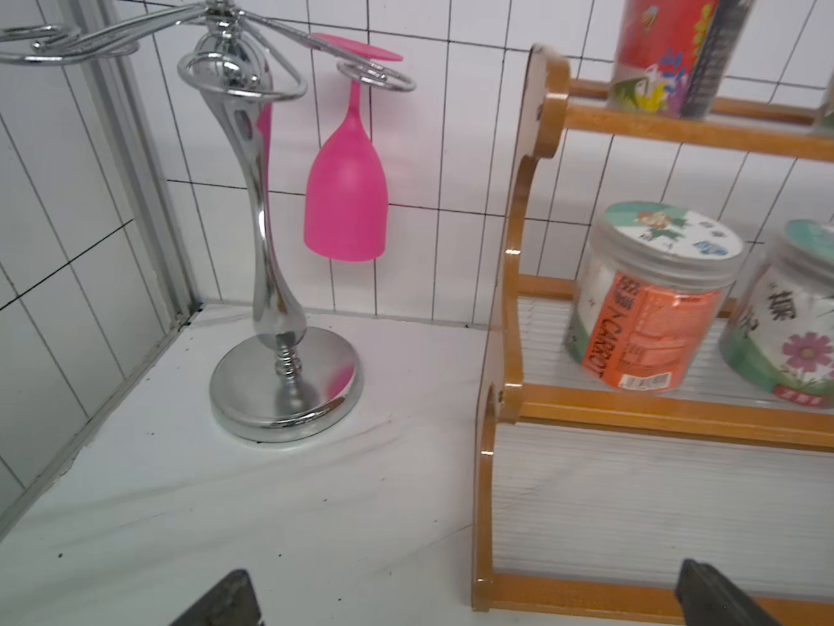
### How should the jaws travel relative to themselves to get to the carrot jar at [646, 307]?
10 cm right, then 0 cm up, then 15 cm forward

### How far is the flower-labelled jar at [819, 314] in front of your fingers, counting only the direction they point?
roughly 15 cm

### The flower-labelled jar at [819, 314] — left of the gripper or not?
no

